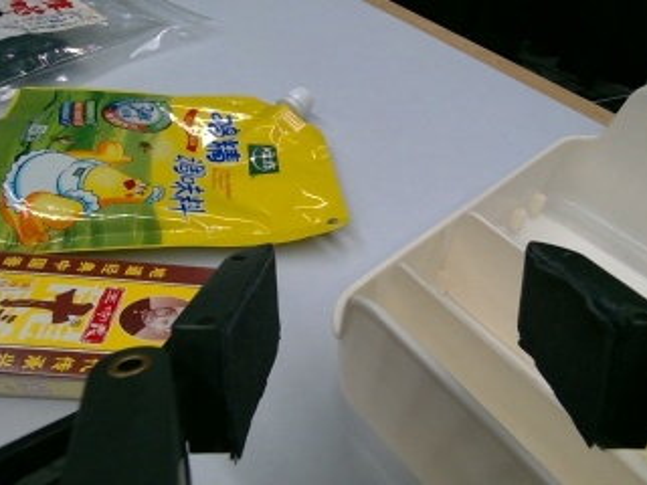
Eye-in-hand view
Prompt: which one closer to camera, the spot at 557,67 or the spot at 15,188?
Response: The spot at 15,188

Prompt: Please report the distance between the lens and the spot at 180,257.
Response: 24.9 centimeters

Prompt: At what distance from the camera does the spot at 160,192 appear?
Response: 26.1 centimeters

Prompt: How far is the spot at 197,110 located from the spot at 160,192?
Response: 8.6 centimeters

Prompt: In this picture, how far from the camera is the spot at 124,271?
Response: 21.2 centimeters

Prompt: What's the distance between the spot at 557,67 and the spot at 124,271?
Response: 227.3 centimeters

